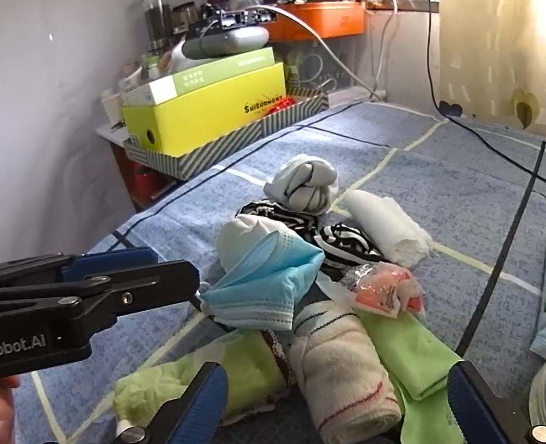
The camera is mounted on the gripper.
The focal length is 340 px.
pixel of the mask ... x=261, y=287
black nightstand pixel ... not visible
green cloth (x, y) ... x=418, y=363
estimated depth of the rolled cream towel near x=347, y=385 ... 0.136 m
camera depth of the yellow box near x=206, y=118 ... 0.523 m
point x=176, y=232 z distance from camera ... 0.333 m
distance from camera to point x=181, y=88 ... 0.476 m
